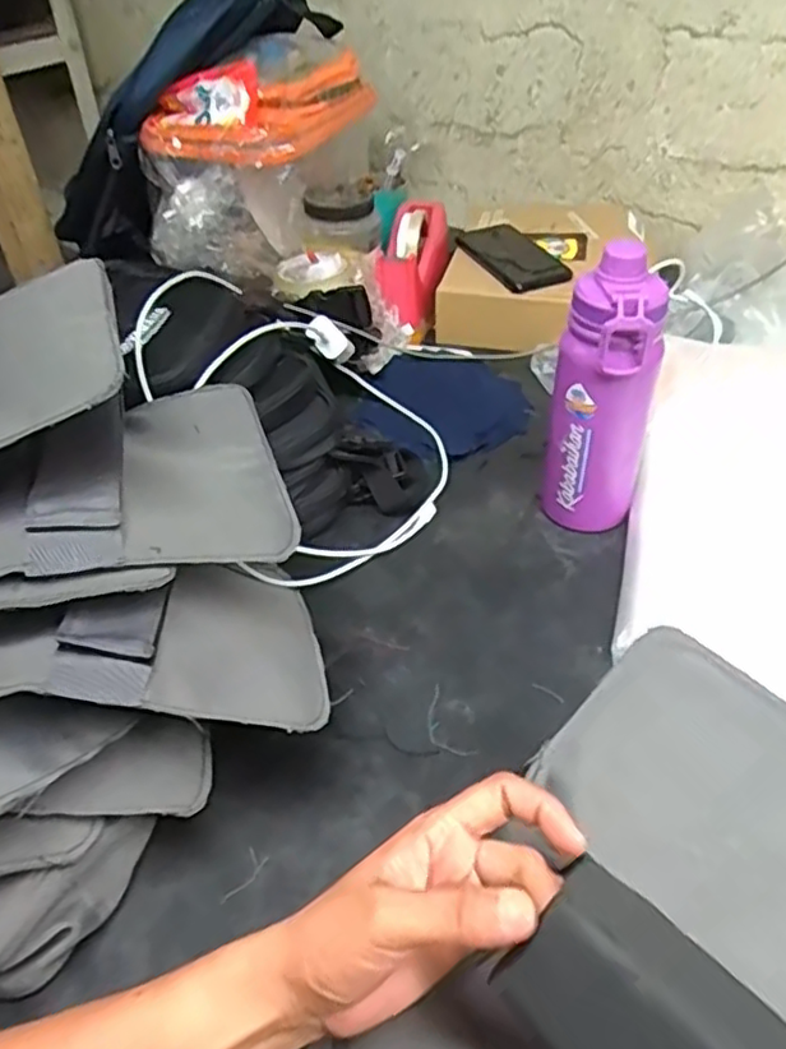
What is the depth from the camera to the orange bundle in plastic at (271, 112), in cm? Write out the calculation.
Edges: (147, 118), (374, 104)
Physical size parallel to the image plane: about 28.3 cm
Apparent size = sqrt((374 - 147)^2 + (118 - 104)^2) = 227 px
Focal length: about 750 px
Depth = focal length * physical size / apparent size = 750 * 28.3 / 227 = 93.5 cm
